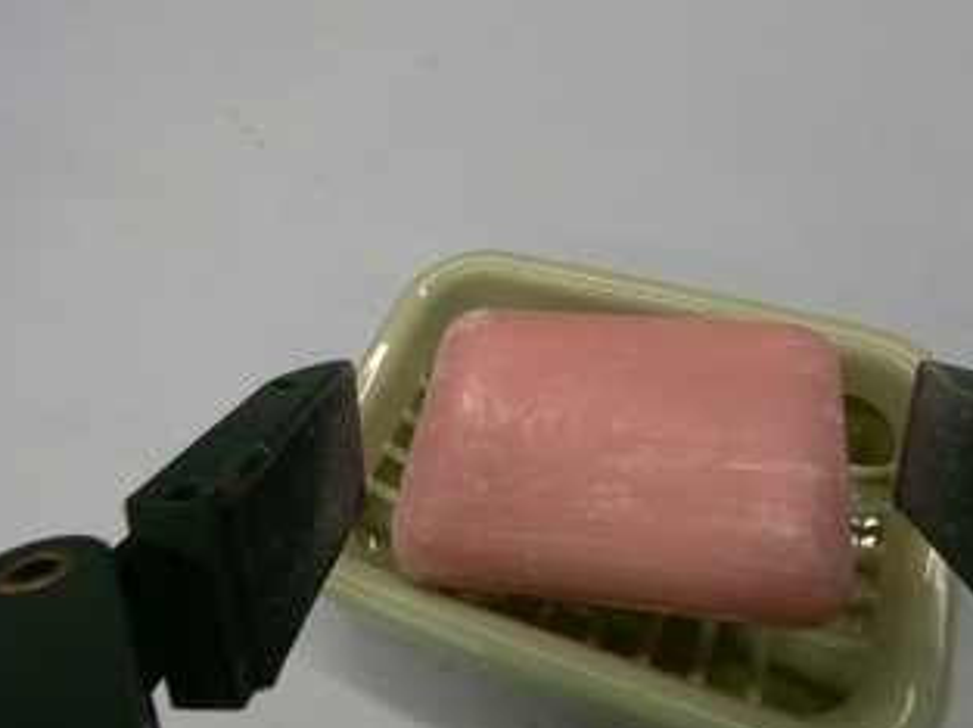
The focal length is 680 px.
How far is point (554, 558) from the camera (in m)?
0.11
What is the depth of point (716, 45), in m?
0.24
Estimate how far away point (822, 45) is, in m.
0.24
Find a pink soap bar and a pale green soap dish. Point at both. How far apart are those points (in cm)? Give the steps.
Pink soap bar: pixel (626, 480), depth: about 11.1 cm
Pale green soap dish: pixel (691, 679), depth: about 11.1 cm
Offset in the image plane: about 3.4 cm
Depth offset = 11.1 - 11.1 = 0.0 cm
Straight-line distance = sqrt(offset in the image plane^2 + depth offset^2) = sqrt(3.4^2 + 0.0^2) = 3.4 cm
